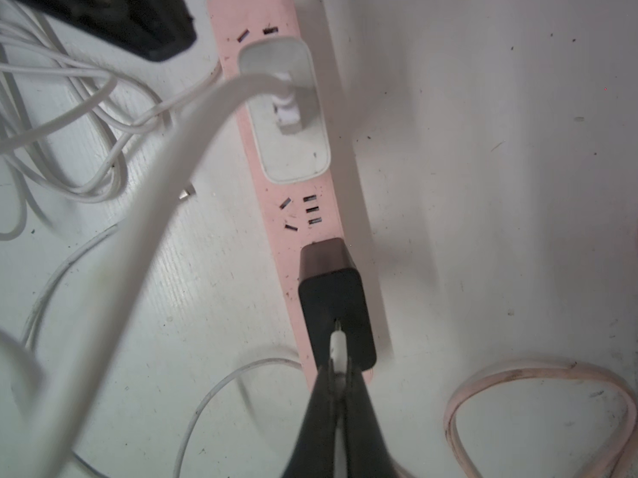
Operator: Give the sideways, vertical and forward/back distances from the fingertips to the pink power strip.
Robot: The fingertips need to go 4.5cm to the left, 11.0cm up and 11.4cm forward.
